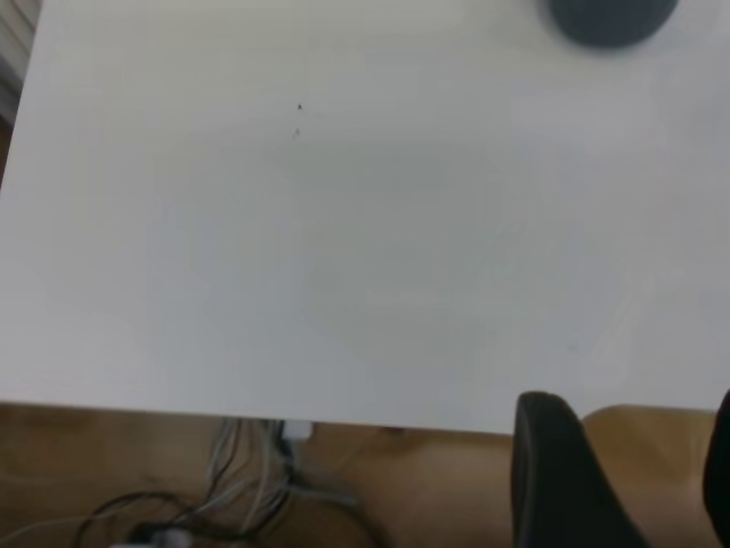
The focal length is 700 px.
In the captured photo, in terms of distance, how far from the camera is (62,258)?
52.2cm

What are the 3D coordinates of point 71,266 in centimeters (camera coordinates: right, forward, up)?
(-22.2, 52.0, 1.2)

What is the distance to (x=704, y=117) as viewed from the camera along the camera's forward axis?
51.7cm

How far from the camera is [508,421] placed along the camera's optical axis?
1.554 feet

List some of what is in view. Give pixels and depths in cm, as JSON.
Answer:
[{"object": "cup", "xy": [609, 19], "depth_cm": 52.9}]

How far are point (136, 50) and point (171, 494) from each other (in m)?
1.054

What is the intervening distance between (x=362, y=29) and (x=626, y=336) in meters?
0.307

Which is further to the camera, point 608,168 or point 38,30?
point 38,30

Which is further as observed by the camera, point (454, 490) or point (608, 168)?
point (454, 490)

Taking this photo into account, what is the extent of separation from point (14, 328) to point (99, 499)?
1024 millimetres

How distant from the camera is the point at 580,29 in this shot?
536 mm

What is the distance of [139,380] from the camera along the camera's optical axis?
19.57 inches

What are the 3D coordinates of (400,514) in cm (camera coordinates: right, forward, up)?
(5.4, 134.3, -44.4)

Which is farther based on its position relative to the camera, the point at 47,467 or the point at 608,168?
the point at 47,467

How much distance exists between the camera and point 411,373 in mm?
486

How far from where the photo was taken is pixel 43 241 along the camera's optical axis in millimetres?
526

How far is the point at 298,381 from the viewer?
0.490 meters

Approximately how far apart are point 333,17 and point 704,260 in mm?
333
